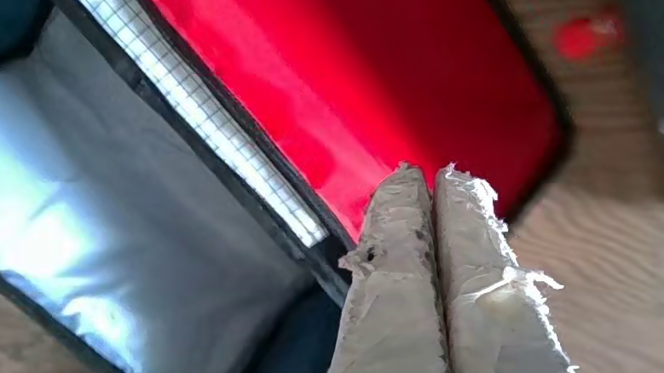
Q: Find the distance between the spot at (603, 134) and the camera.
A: About 34.3 centimetres.
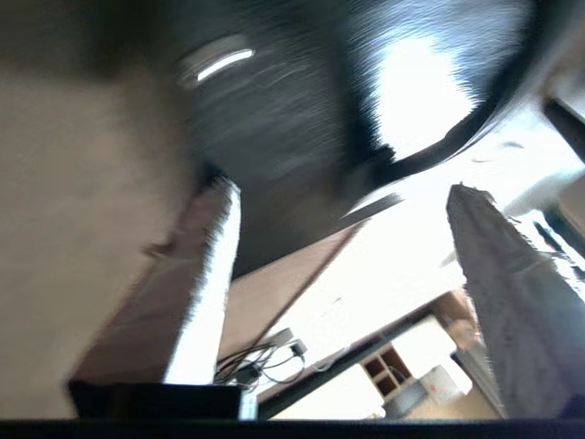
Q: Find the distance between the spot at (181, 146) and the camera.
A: About 28.6 centimetres.
